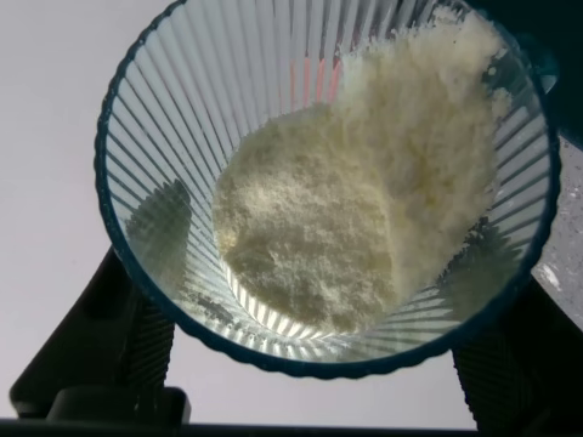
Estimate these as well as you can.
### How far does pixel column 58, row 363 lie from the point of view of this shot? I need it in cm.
Somewhere near 7.1 cm.

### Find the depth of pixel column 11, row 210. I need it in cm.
It's 39.2 cm away.

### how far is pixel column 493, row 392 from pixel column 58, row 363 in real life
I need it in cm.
It comes to 9.0 cm.

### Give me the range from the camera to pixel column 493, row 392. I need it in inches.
The depth is 3.5 in.

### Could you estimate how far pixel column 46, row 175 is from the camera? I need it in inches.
The camera is 15.4 in from pixel column 46, row 175.

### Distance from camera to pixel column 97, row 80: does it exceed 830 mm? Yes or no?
no

